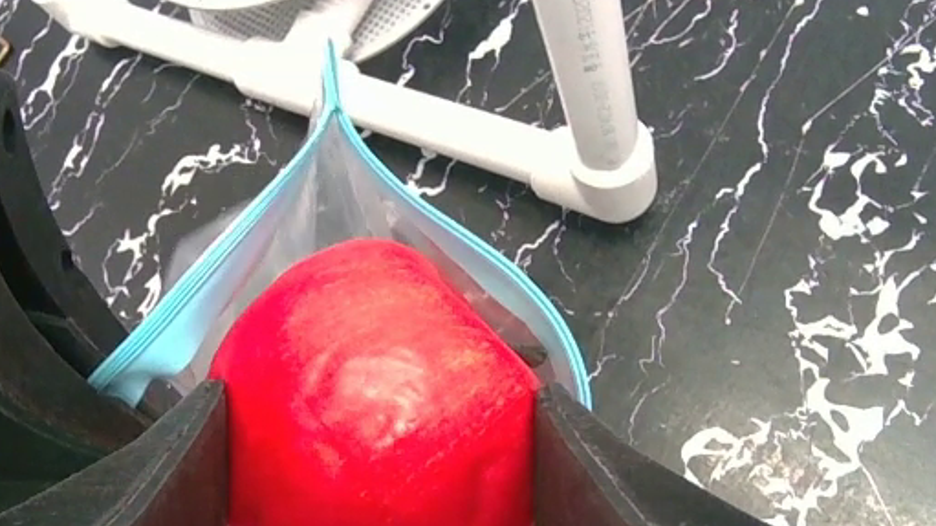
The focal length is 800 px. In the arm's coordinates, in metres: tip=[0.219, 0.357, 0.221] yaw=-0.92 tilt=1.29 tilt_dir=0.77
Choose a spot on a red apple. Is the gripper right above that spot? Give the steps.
Red apple: pixel (380, 440)
Where the gripper would land: (385, 401)
Error right in the image ≈ 0.007 m
Error up in the image ≈ -0.011 m
Image right, in the arm's axes = (cos(yaw), sin(yaw)) = (cos(-0.92), sin(-0.92)) = (0.606, -0.796)
Image up, in the arm's axes = (-sin(yaw), cos(yaw)) = (0.796, 0.606)
Move = error right · image right + error up · image up = 0.007 · (0.606, -0.796) + (-0.011) · (0.796, 0.606) = (-0.005, -0.012) m
New position = tip + move = (0.219, 0.357) + (-0.005, -0.012) = (0.214, 0.345) m
Distance to move = √((-0.005)² + (-0.012)²) = 0.013 m
Lined up (within 0.02 m)? 0.013 < 0.02, so yes
